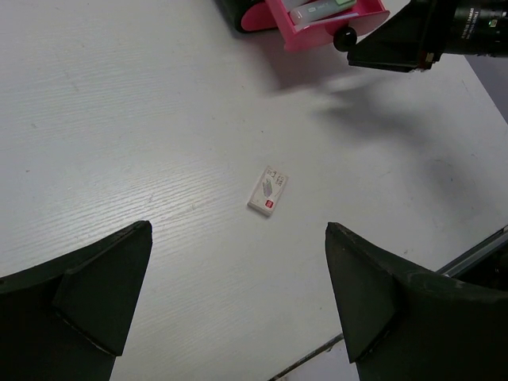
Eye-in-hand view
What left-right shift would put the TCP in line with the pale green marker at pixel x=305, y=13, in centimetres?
7.8 cm to the right, more or less.
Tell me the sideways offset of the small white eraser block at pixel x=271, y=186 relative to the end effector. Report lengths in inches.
Roughly 1.3 in to the right.
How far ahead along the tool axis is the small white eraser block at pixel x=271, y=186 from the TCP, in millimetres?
The small white eraser block at pixel x=271, y=186 is 167 mm ahead.
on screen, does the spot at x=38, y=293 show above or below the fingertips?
The spot at x=38, y=293 appears below the fingertips in the photo.
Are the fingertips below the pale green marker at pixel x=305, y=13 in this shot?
Yes.
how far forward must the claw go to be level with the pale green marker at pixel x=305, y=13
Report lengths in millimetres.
Close to 351 mm.
